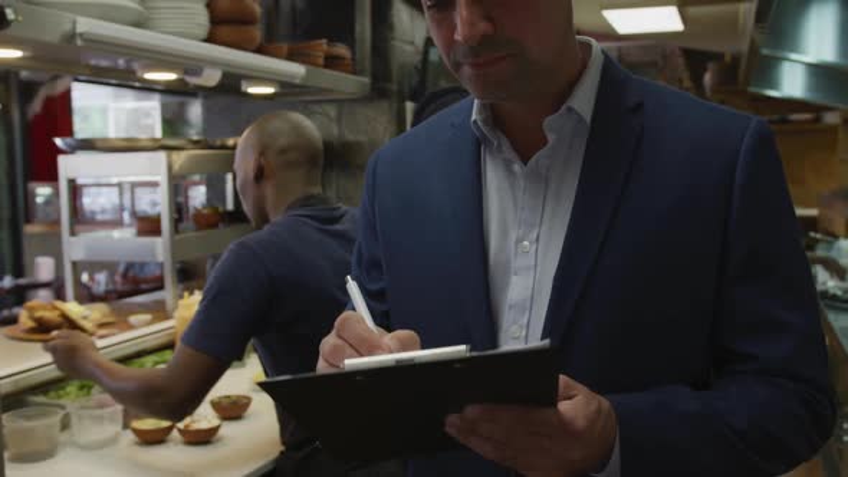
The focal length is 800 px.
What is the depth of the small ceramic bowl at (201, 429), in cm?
234.2
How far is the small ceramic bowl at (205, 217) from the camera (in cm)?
341.3
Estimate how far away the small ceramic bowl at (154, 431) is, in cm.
234.2
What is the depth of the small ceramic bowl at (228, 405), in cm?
255.9
